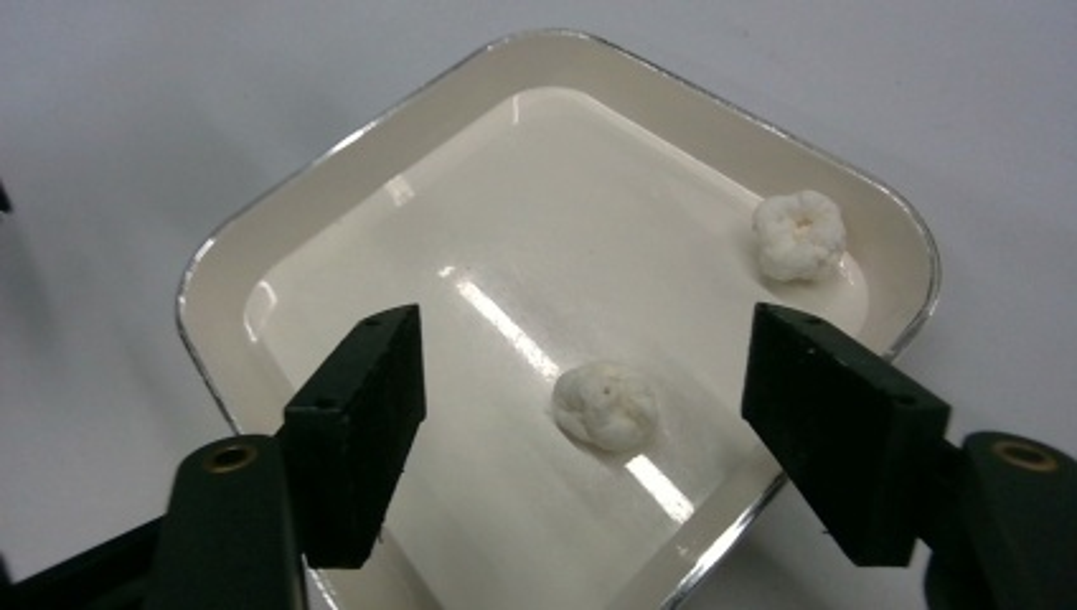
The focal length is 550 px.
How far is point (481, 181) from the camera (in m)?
0.176
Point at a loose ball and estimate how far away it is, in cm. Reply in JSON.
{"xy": [608, 405], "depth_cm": 11.7}
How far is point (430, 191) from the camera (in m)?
0.177
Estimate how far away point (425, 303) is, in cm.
15.4
